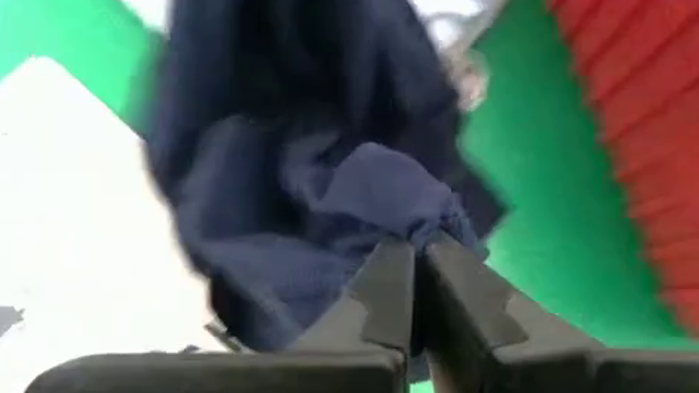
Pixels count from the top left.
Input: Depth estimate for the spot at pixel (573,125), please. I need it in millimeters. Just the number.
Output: 389
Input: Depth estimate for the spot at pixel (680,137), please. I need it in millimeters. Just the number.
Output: 299
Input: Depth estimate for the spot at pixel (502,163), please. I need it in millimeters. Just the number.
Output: 379
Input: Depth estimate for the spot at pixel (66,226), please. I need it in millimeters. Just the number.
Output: 348
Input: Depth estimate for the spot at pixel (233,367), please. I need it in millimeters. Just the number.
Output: 36
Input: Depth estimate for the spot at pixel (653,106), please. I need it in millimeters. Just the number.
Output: 314
